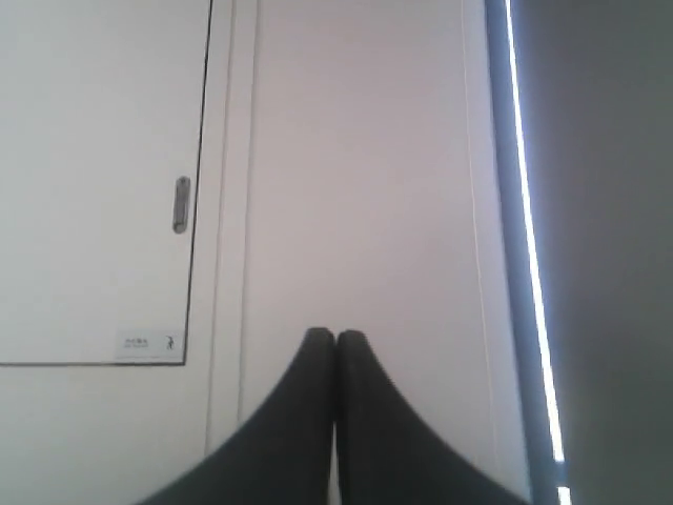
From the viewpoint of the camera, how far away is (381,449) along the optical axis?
0.232ft

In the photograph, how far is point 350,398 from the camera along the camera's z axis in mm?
90

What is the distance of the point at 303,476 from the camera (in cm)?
6.4

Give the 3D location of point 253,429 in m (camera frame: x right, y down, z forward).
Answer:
(-0.012, 0.029, 0.076)

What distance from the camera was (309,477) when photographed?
0.065 metres

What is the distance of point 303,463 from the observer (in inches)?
2.66

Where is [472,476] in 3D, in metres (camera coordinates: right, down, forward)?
(0.017, 0.031, 0.065)

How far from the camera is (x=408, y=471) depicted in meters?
0.065

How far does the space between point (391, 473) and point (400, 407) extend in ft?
0.065

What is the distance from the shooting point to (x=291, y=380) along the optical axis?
91mm

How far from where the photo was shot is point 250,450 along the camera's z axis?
0.070 metres
